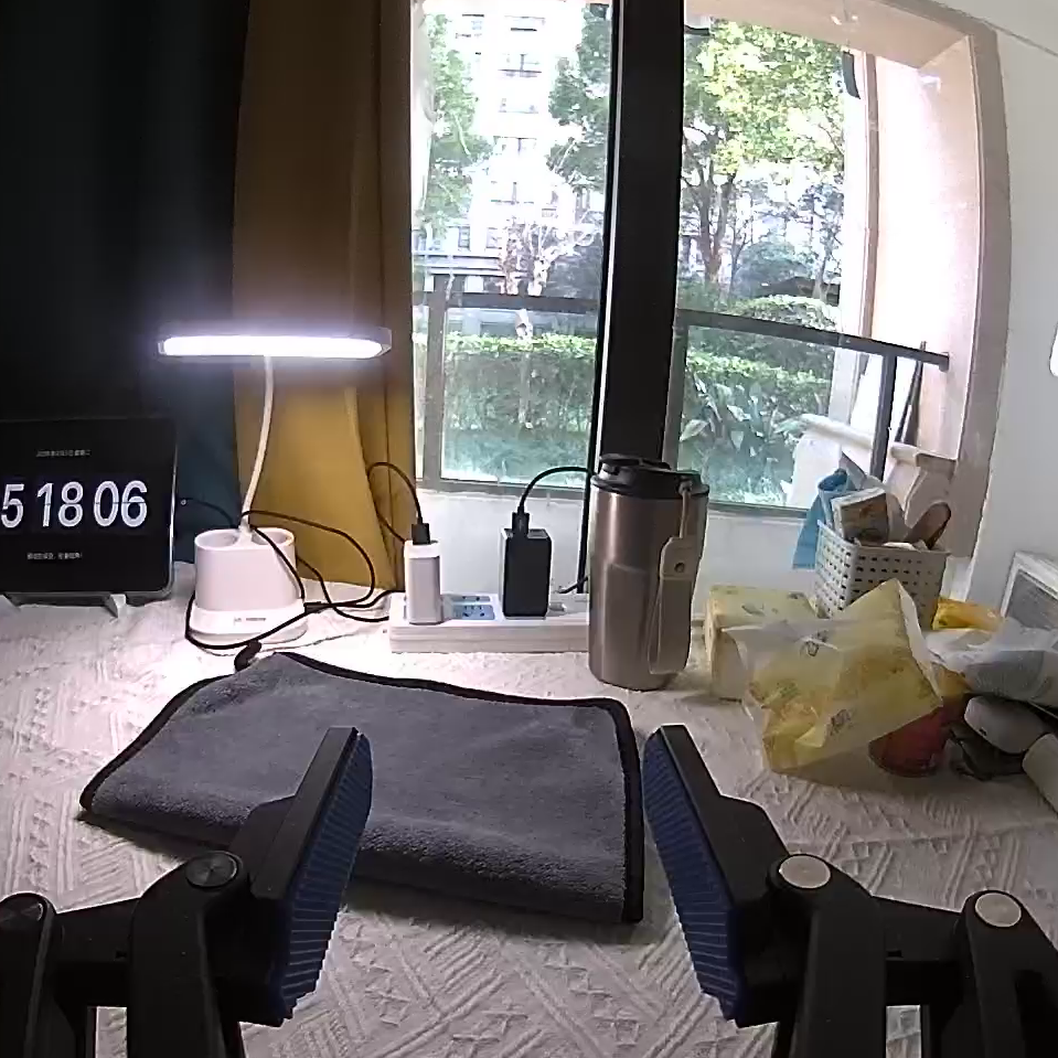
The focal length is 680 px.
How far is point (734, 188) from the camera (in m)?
2.015
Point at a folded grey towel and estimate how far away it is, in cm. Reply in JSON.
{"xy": [395, 788], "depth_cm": 35.6}
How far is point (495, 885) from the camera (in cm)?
28.0
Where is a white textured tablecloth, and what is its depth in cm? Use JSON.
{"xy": [515, 1054], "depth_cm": 20.7}
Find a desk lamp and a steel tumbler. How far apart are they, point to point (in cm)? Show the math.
Desk lamp: pixel (252, 501), depth ~ 57.7 cm
Steel tumbler: pixel (643, 573), depth ~ 47.2 cm
Offset across the image ~ 33.0 cm
Depth offset = 57.7 - 47.2 = 10.5 cm
Distance = sqrt(offset across the image**2 + depth offset**2) = sqrt(33.0**2 + 10.5**2) = 34.6 cm
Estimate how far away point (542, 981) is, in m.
0.244
